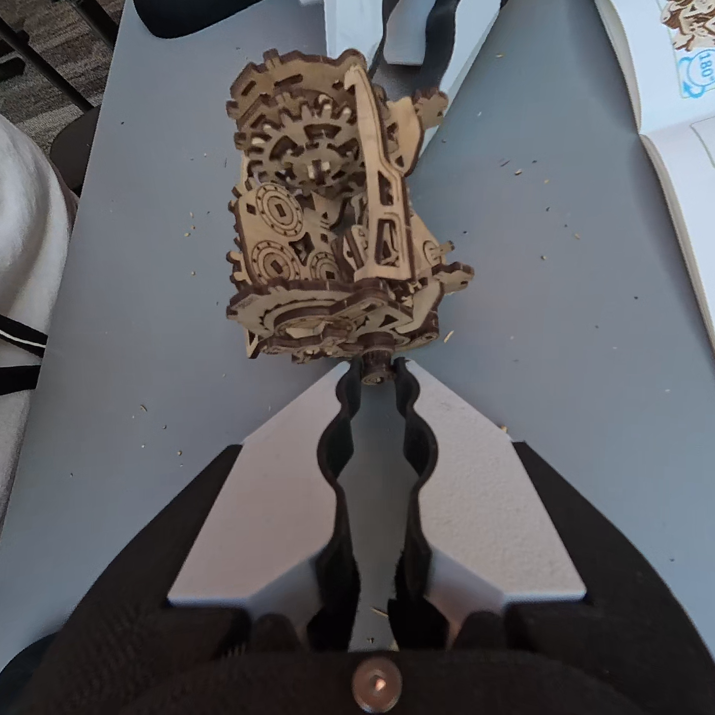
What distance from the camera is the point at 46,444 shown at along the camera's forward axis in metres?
0.222

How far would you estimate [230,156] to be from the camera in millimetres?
244

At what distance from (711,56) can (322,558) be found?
0.208m

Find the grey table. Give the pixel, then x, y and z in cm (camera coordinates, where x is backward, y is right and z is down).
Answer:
(556, 281), at (-15.2, 7.5, -2.7)

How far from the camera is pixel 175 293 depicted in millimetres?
224

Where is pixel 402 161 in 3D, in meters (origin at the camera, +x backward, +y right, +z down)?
(-0.141, 0.016, -0.062)

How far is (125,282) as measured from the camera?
241 mm

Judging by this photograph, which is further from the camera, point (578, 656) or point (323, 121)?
point (323, 121)

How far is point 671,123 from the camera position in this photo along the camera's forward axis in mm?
154

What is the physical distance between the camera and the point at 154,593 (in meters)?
0.063

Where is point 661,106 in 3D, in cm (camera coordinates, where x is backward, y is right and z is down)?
(-15.4, 11.3, -9.1)

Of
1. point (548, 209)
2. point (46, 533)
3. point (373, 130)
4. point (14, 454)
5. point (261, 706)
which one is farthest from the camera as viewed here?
point (14, 454)

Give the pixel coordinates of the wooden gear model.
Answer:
[329,228]

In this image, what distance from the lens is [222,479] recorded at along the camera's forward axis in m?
0.086

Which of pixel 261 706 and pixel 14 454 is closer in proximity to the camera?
pixel 261 706

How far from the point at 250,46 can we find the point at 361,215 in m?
0.194

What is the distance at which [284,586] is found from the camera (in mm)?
63

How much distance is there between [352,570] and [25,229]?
267mm

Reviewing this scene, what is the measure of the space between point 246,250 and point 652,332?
0.447 feet

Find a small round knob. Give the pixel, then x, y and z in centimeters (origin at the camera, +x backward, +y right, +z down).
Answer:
(375, 370), at (-13.9, 0.7, 0.6)
